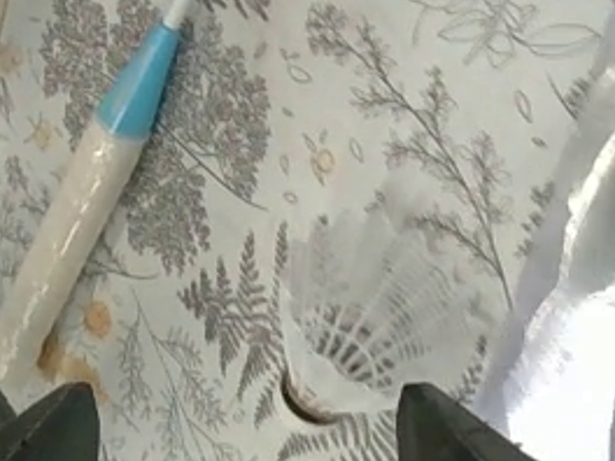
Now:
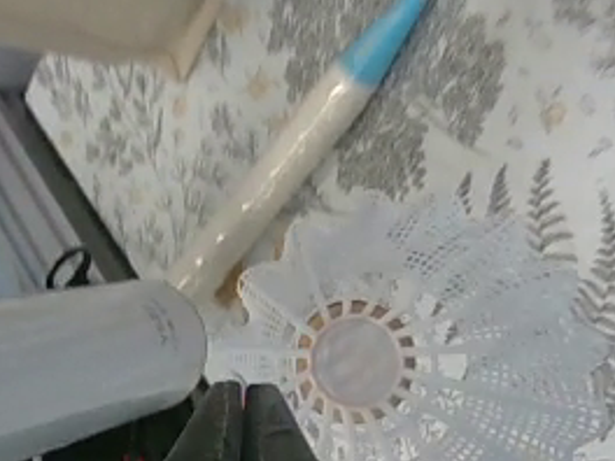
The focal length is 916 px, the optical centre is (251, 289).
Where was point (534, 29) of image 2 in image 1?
[291, 62]
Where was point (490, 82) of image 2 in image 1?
[257, 126]
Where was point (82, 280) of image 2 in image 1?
out of view
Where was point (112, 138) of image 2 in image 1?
out of view
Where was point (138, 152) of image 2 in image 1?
out of view
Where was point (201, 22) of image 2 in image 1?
out of view
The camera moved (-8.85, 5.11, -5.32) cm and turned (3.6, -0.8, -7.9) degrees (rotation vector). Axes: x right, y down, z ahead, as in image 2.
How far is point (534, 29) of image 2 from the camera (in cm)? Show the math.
Same point in image 1: (291, 62)
Lens distortion: small
With the camera's turn undone = (291, 62) rotated by (-3.6, 0.8, 7.9) degrees = (330, 130)
Shift in x = 330 - 534 = -204 px
Pixels from centre = 330 - 251 = 79 px
Depth = (focal length * move right - pixels from centre * move ahead) / shift = (916 * (-8.85) - 79 * (-5.32)) / (-204) = (-8106.6 - (-420.28)) / (-204) = -7686.32 / (-204) = 37.7 cm
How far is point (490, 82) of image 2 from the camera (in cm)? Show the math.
Same point in image 1: (257, 126)
Lens distortion: small
With the camera's turn undone = (257, 126) rotated by (-3.6, 0.8, 7.9) degrees = (288, 188)
Shift in x = 288 - 490 = -202 px
Pixels from centre = 288 - 251 = 37 px
Depth = (focal length * move right - pixels from centre * move ahead) / shift = (916 * (-8.85) - 37 * (-5.32)) / (-202) = (-8106.6 - (-196.84)) / (-202) = -7909.76 / (-202) = 39.2 cm
